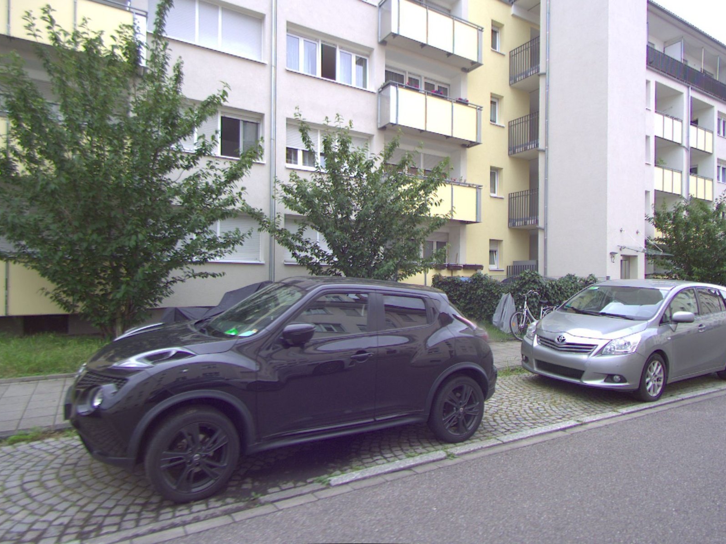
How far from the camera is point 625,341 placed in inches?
236

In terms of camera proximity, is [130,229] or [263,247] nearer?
[130,229]

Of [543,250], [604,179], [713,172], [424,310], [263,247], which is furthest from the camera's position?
[713,172]

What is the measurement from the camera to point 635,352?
592 centimetres

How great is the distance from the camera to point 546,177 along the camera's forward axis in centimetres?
1629

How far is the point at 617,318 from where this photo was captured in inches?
245

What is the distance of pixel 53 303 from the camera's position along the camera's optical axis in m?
9.56

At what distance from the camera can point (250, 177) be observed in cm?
1259

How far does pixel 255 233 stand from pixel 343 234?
2872mm

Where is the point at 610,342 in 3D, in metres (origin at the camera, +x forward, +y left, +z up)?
(6.09, -3.36, -0.92)

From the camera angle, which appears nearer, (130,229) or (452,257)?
(130,229)

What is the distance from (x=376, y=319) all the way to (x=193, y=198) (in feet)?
17.7

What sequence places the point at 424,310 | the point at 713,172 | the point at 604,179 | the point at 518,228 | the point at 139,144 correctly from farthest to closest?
1. the point at 713,172
2. the point at 518,228
3. the point at 604,179
4. the point at 139,144
5. the point at 424,310

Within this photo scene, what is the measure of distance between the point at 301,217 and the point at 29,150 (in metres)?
5.90

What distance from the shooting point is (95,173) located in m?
6.89

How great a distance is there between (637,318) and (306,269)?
917 centimetres

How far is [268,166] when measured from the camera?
12.8m

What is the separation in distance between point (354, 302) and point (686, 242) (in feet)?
76.3

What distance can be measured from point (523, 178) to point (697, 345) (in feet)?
41.3

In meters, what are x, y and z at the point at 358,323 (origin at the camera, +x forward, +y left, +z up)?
(4.03, 0.04, -0.45)

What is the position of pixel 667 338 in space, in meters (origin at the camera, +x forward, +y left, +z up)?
(6.39, -4.34, -0.92)

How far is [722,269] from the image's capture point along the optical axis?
20078 millimetres

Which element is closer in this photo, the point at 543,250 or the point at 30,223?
the point at 30,223
